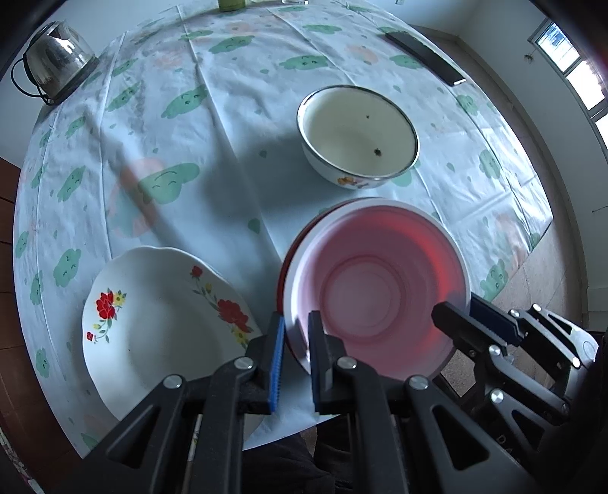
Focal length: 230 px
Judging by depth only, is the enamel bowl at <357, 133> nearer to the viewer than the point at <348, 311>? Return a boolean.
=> false
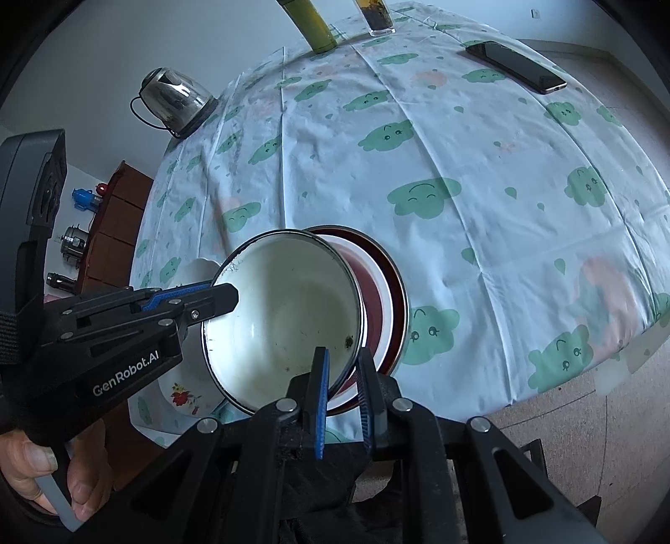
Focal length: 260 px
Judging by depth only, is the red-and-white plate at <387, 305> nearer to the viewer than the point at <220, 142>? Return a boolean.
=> true
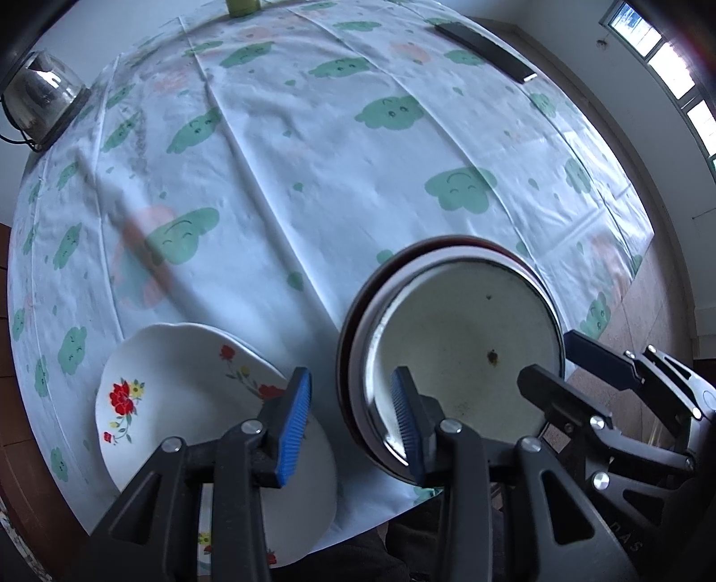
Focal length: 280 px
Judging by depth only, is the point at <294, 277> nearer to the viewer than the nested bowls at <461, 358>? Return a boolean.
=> false
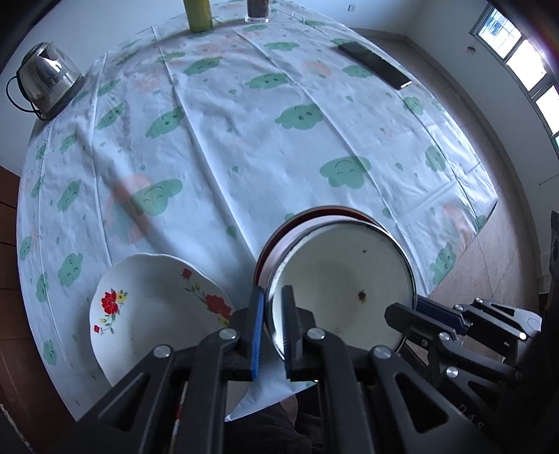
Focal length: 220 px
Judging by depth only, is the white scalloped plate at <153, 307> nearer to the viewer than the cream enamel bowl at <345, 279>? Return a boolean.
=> false
